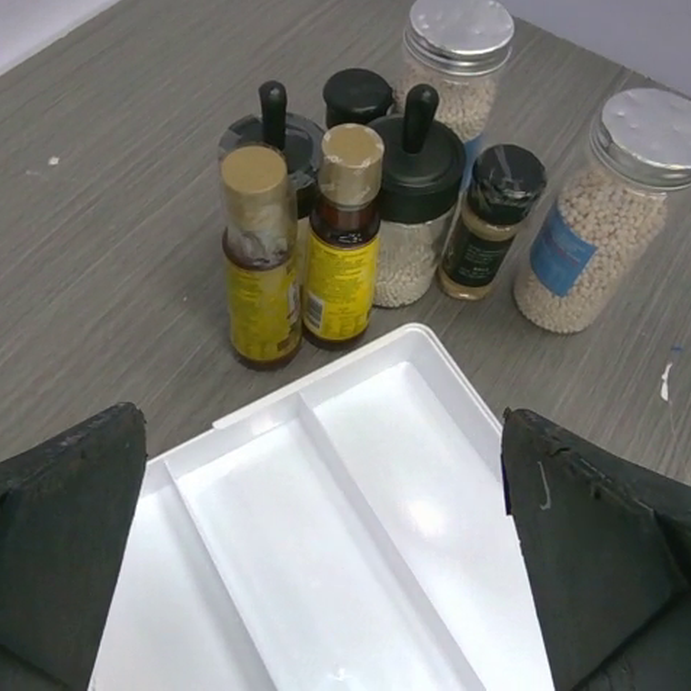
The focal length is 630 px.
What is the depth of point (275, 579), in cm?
32.6
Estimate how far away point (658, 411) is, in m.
0.39
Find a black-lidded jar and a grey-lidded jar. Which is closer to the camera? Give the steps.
Black-lidded jar: at (507, 186), depth ≈ 33.5 cm
Grey-lidded jar: at (652, 147), depth ≈ 29.2 cm
Compare the depths: 29.2 < 33.5
Answer: grey-lidded jar
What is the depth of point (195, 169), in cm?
47.0
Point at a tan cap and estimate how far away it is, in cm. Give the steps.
Pixel: (353, 147)
Endpoints: (346, 207), (356, 125)
Size in pixels = √((356 - 346)² + (207 - 125)²) = 83 px
Actual size ≈ 3.7 cm
Depth = focal length · actual size / size in pixels = 630 · 3.7 / 83 = 28.1 cm
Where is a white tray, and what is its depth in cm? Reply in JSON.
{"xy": [322, 574], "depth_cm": 32.9}
